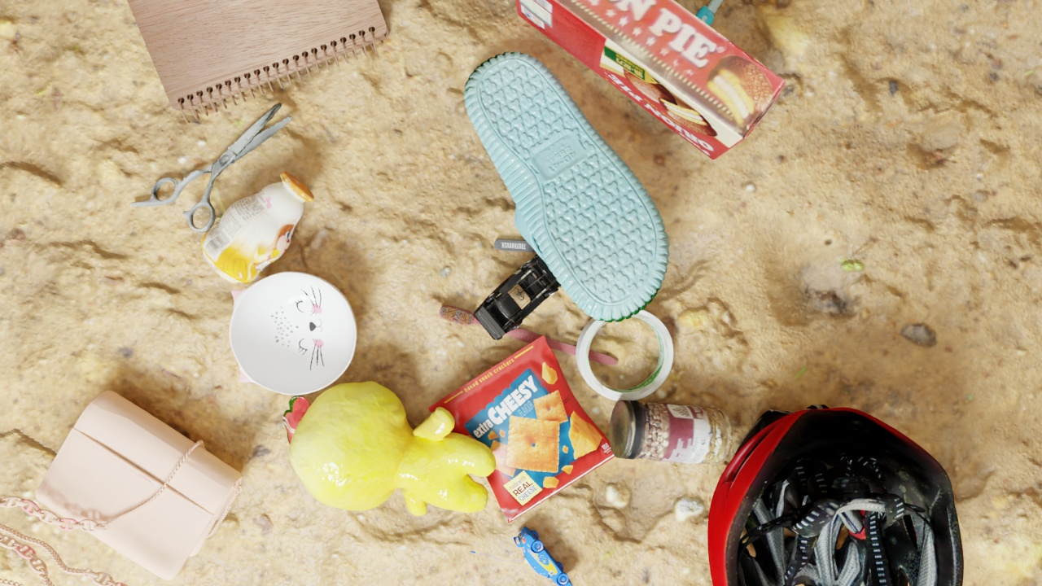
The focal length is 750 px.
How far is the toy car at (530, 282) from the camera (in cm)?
71.2
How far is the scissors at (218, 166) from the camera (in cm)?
70.2
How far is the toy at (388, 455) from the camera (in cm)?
70.1
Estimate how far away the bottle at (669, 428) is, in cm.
72.1
